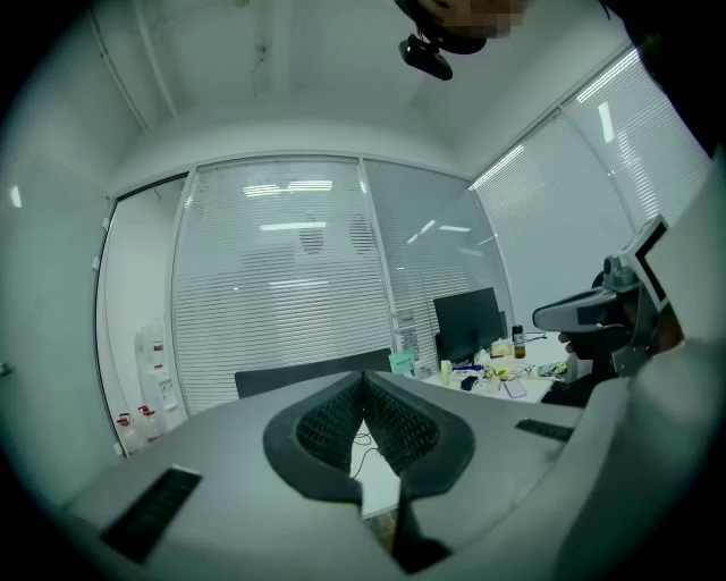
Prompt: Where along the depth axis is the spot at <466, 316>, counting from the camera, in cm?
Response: 100.5 centimetres

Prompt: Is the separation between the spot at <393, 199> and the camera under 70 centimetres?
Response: no

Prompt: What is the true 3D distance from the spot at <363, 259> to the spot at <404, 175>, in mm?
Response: 929 millimetres

